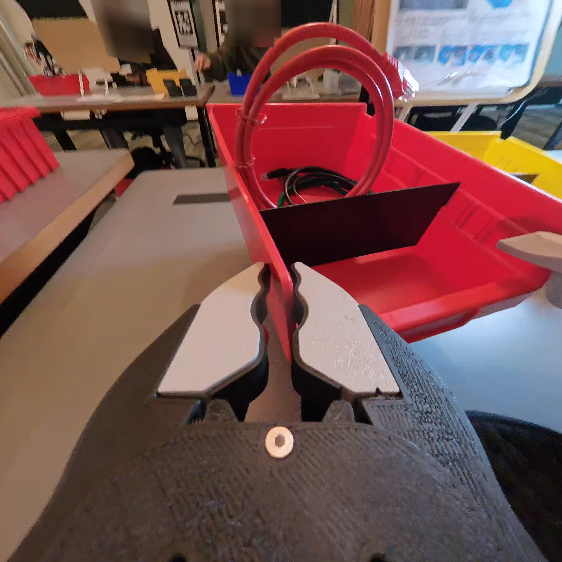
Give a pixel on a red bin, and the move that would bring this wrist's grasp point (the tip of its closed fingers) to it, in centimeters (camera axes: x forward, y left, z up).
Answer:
[410,273], offset (9.9, -13.4, -0.2)

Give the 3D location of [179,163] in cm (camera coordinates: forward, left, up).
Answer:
(200.5, 86.0, 100.2)

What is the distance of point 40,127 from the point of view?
4.702ft

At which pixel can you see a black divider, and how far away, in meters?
(349,228), 0.210 meters

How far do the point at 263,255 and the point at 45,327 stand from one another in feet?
1.01

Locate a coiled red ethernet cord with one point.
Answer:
[381,121]

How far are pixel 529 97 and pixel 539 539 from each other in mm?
2523

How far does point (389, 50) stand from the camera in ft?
1.41

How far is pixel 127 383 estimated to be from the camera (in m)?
0.07

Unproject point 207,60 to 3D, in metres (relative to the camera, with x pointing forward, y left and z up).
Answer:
(1.609, 0.504, 1.507)

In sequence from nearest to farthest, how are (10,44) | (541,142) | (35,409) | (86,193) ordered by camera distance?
(35,409), (86,193), (541,142), (10,44)

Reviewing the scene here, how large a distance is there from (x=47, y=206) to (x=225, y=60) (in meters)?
1.90

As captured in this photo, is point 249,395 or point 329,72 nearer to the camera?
point 249,395

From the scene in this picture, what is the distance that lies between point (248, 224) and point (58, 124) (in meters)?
2.09

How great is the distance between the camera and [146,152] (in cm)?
184.7

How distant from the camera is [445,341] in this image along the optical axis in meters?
0.26

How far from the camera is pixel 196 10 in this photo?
6.858ft

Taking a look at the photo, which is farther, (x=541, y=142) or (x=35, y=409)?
(x=541, y=142)

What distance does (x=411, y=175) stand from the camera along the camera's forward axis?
0.861 ft

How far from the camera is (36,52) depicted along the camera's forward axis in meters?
1.53
